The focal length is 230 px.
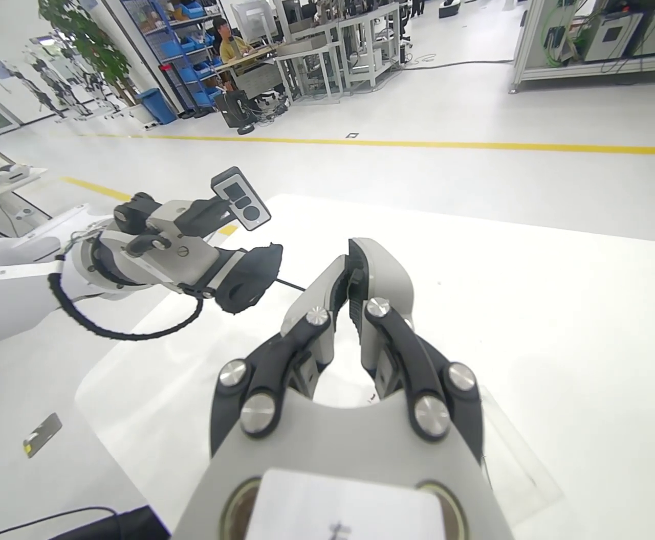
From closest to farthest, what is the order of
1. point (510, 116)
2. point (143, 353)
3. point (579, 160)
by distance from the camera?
point (143, 353) → point (579, 160) → point (510, 116)

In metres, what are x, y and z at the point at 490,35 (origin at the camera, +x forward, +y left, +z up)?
(3.757, -2.368, 3.586)

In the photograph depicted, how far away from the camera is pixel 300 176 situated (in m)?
2.169

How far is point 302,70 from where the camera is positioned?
3.512 meters

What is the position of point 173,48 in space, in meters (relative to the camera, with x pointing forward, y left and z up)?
(3.675, 2.801, 3.296)

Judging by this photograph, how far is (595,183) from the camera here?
1.381 meters

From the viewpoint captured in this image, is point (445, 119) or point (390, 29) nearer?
point (445, 119)

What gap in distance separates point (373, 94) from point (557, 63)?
200.5 cm

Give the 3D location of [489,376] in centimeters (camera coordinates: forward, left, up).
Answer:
(29.1, -18.2, -15.7)

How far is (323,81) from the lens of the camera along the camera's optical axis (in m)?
3.583

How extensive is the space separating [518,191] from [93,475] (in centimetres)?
253.1

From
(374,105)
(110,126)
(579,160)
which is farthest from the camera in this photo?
(110,126)

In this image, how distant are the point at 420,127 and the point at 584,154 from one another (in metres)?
1.317

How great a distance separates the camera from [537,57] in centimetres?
217.8

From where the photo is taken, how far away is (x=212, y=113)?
4.262 metres

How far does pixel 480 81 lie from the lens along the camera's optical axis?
2.774 metres

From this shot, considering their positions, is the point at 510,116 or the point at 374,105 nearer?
the point at 510,116

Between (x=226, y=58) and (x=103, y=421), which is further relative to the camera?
(x=226, y=58)

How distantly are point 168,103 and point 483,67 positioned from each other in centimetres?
528.2

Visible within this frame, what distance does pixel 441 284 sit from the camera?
0.391m

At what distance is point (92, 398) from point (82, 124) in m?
7.179

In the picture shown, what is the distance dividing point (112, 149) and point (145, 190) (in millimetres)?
2504

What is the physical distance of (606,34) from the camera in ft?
6.095
